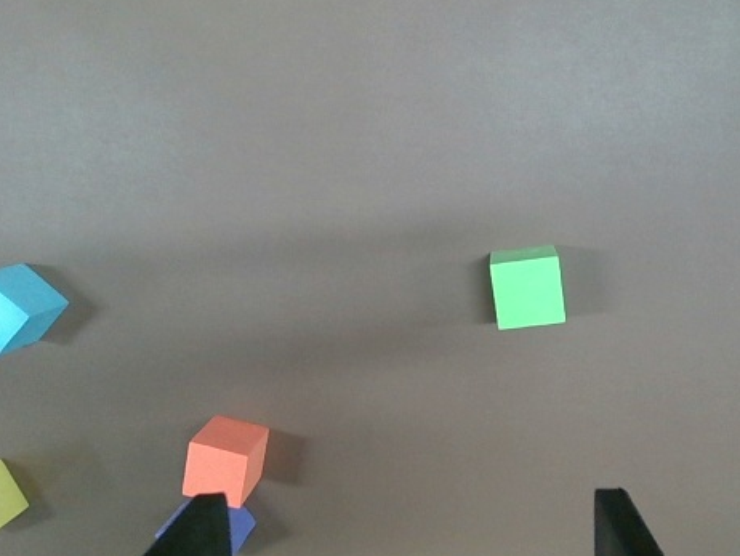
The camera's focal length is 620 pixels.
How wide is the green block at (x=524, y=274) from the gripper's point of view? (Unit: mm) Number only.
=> 59
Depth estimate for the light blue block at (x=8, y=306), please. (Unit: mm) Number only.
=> 585
